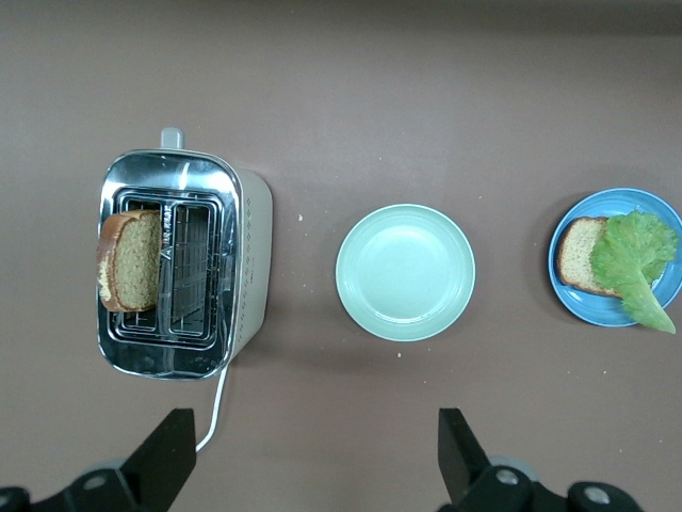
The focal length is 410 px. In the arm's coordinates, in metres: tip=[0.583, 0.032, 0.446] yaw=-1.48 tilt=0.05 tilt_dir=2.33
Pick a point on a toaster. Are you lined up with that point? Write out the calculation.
Toaster: pixel (188, 267)
Where the gripper would land: (350, 266)
Offset right in the picture ~ -0.178 m
Offset up in the picture ~ 0.022 m
Picture right, in the arm's axes = (cos(yaw), sin(yaw)) = (cos(-1.48), sin(-1.48)) = (0.091, -0.996)
Picture up, in the arm's axes = (-sin(yaw), cos(yaw)) = (0.996, 0.091)
Move = offset right * picture right + offset up * picture up = -0.178 * (0.091, -0.996) + 0.022 * (0.996, 0.091) = (0.006, 0.179) m
Goal = tip + move = (0.583, 0.032) + (0.006, 0.179) = (0.589, 0.211) m
Length of the move = sqrt(0.006**2 + 0.179**2) = 0.179 m
Lined up (within 0.02 m)? 0.179 >= 0.02, so no
